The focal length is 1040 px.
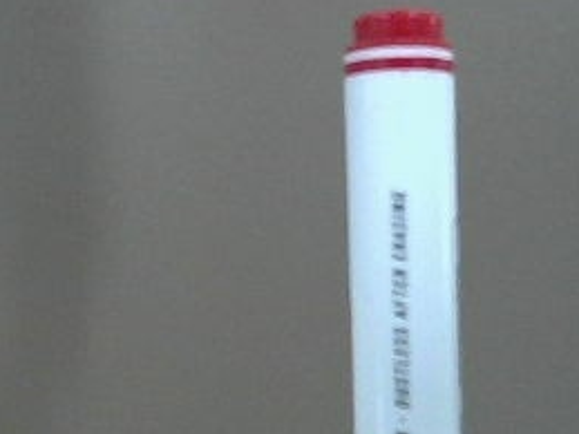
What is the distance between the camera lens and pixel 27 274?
28.0cm

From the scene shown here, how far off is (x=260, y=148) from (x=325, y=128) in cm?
1.9

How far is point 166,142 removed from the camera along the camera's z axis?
28.4 cm

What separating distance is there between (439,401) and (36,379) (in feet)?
0.577

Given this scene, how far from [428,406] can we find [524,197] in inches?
6.78

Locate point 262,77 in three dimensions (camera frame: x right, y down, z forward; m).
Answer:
(-0.007, -0.039, 0.286)

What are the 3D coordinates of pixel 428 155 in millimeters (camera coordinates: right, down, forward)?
(17, -8, 126)

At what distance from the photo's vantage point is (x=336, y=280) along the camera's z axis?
0.935ft

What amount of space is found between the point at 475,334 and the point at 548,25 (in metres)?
0.090

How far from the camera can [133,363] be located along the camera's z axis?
0.922 ft

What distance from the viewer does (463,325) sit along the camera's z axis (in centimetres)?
28.7

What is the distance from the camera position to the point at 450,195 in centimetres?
12.8

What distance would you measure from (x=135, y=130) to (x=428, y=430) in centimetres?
17.5

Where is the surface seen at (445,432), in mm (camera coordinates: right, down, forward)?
(19, 27, 127)

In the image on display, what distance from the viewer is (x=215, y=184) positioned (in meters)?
0.284

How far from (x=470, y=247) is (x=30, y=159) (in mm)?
122

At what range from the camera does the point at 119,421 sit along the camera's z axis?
0.919ft

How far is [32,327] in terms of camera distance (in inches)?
11.02
